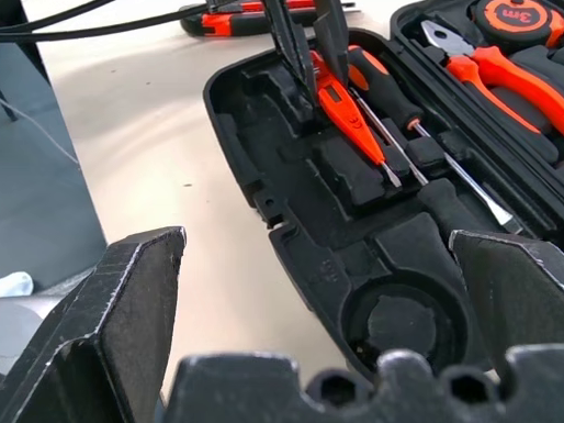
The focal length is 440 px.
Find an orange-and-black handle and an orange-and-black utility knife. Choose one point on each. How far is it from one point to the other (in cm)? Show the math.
Orange-and-black handle: at (512, 21), depth ~ 31.7 cm
Orange-and-black utility knife: at (482, 68), depth ~ 29.6 cm
Difference in the image plane ~ 5.2 cm
Depth difference = 31.7 - 29.6 = 2.1 cm
Total distance = sqrt(difference in the image plane**2 + depth difference**2) = sqrt(5.2**2 + 2.1**2) = 5.6 cm
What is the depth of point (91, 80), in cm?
34.4
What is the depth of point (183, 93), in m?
0.330
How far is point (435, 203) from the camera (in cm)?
23.7
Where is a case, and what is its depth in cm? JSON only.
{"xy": [359, 242], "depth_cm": 23.6}
